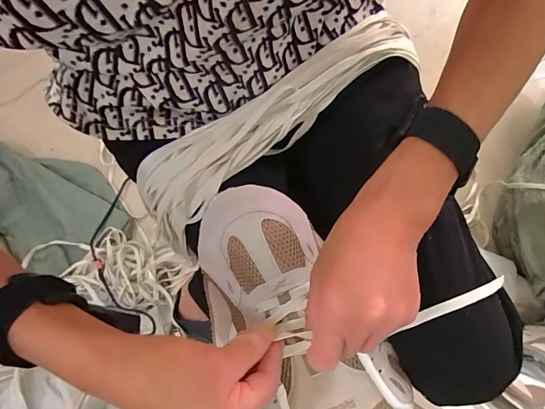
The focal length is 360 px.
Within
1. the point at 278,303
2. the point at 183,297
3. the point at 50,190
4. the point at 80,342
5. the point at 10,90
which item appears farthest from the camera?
the point at 10,90

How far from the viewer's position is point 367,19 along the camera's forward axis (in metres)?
0.362

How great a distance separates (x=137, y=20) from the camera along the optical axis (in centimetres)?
26.5

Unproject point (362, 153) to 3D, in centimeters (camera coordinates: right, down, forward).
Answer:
(8.8, -4.7, 34.5)

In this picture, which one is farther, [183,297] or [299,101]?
[183,297]

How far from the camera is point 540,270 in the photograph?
49.7 centimetres

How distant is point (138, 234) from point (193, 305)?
0.633 feet

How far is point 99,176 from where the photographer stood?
0.765 m

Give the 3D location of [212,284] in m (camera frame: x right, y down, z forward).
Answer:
(-0.053, 0.075, 0.338)

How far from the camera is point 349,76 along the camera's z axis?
0.351 meters

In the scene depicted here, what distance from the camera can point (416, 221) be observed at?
0.728 feet

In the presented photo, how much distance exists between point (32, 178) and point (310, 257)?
64.9 centimetres

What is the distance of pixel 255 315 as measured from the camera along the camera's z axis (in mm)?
304

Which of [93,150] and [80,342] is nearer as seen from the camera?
[80,342]

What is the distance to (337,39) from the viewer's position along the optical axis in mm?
355

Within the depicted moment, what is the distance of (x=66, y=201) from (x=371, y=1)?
63.7 cm

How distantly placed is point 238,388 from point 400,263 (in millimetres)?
122

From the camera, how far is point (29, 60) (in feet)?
2.838

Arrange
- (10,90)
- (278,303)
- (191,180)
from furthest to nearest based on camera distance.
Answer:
(10,90) > (191,180) > (278,303)

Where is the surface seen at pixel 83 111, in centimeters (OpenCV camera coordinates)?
(-16.5, -8.0, 35.6)

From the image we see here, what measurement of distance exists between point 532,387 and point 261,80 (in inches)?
20.20

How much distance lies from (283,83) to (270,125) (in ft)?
0.131
